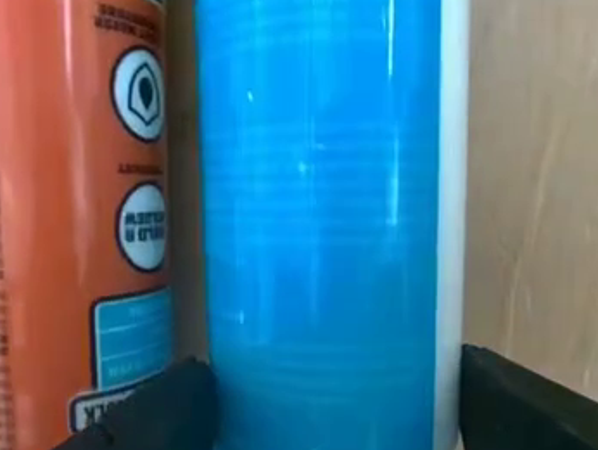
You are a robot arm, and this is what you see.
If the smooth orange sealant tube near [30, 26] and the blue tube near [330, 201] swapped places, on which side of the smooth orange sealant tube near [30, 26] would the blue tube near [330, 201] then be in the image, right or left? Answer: left
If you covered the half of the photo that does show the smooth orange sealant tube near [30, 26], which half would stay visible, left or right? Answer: right
